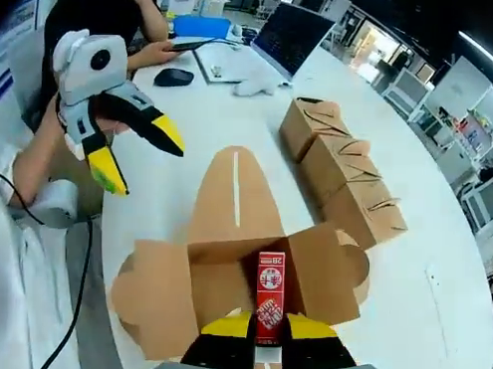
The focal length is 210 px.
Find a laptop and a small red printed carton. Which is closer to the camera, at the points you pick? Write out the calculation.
Laptop: at (275, 50), depth: about 54.7 cm
Small red printed carton: at (270, 291), depth: about 11.3 cm
Comparison: 11.3 < 54.7
Closer to the camera: small red printed carton
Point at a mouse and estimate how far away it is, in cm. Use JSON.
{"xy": [170, 78], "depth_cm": 38.2}
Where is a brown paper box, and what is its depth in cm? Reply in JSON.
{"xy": [363, 209], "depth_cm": 26.6}
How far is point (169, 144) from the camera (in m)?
0.18
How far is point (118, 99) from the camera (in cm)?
15.6
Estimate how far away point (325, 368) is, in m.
0.06
